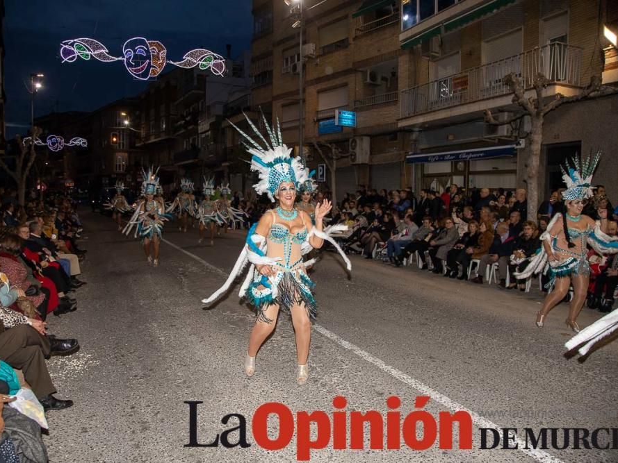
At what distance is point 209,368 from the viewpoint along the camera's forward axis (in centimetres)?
501

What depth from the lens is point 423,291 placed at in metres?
9.26

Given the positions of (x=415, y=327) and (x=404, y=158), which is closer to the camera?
(x=415, y=327)

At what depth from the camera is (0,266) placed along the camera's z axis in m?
5.77

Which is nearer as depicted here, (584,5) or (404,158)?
(584,5)

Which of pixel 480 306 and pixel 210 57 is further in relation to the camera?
pixel 210 57

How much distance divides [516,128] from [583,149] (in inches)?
103

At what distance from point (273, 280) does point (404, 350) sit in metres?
1.87

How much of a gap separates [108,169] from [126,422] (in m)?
72.6

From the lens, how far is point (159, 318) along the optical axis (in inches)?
276

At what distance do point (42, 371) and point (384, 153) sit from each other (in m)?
20.9

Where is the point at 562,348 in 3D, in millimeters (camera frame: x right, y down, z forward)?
(2870, 1329, 5759)

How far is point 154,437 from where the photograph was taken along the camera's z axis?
363 centimetres

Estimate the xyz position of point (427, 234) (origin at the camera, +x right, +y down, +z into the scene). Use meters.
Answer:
(2.96, 0.09, 12.69)

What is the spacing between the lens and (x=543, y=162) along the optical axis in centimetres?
1606

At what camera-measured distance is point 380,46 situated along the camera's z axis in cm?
2357

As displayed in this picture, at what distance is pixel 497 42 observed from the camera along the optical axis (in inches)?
705

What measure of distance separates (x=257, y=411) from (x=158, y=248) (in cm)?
860

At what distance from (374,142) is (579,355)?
20.0 metres

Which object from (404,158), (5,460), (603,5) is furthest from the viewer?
(404,158)

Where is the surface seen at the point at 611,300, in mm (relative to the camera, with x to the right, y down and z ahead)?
(4617, 1051, 7791)

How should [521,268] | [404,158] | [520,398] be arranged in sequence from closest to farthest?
[520,398] < [521,268] < [404,158]

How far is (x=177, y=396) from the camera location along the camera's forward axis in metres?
4.34
